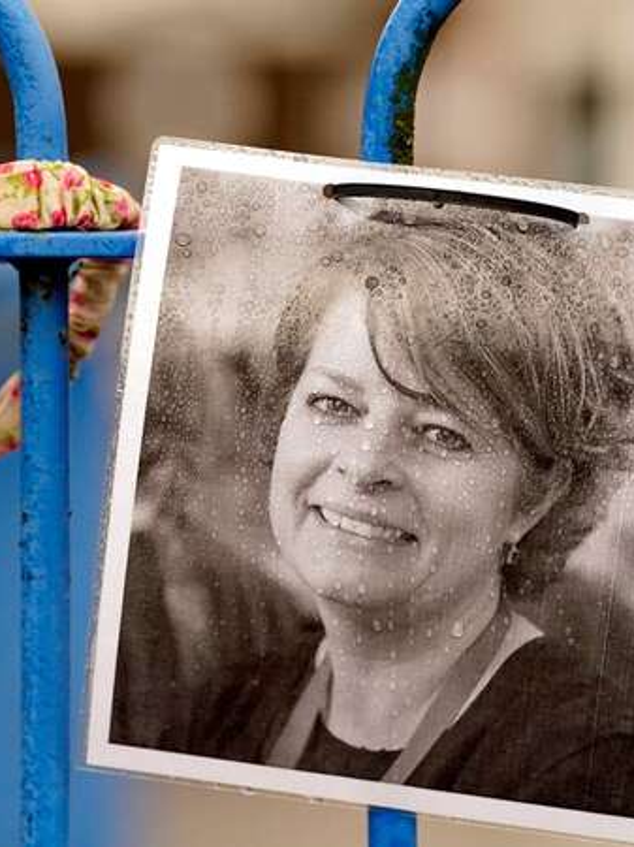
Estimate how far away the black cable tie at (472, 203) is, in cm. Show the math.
Edges: (323, 188), (588, 218)
Actual size ≈ 8.9 cm
Apparent size = √((588 − 323)² + (218 − 188)²) = 267 px
Focal length ≈ 5450 px
Depth = focal length × actual size ÷ apparent size = 5450 × 8.9 ÷ 267 = 181.7 cm
